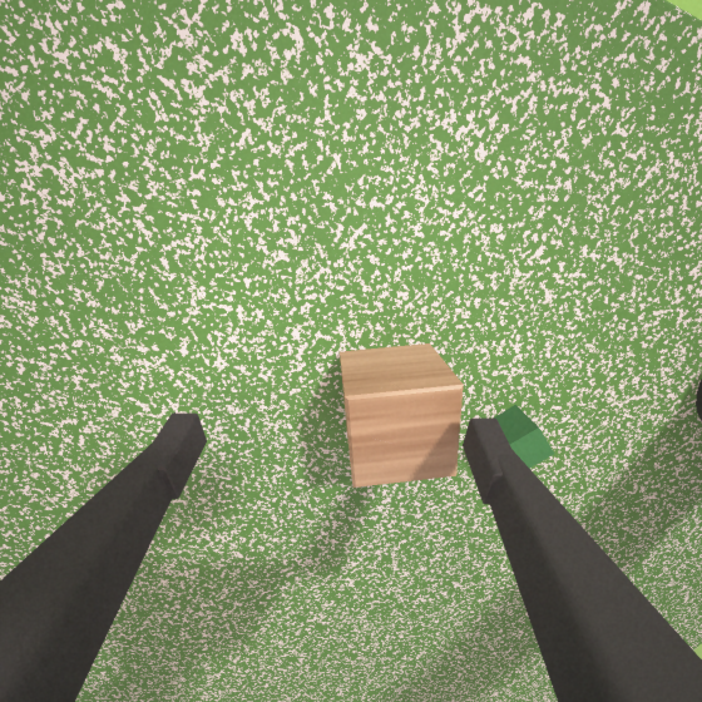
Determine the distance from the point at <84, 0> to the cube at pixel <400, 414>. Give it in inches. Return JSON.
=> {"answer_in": 7.3}
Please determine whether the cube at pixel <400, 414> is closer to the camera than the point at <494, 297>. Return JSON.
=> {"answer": true}
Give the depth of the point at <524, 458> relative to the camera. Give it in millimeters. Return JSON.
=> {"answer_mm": 180}
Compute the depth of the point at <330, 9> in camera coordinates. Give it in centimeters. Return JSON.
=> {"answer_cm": 11.9}
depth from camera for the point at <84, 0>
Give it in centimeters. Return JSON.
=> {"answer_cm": 11.3}
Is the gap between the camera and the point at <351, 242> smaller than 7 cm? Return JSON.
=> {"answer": false}
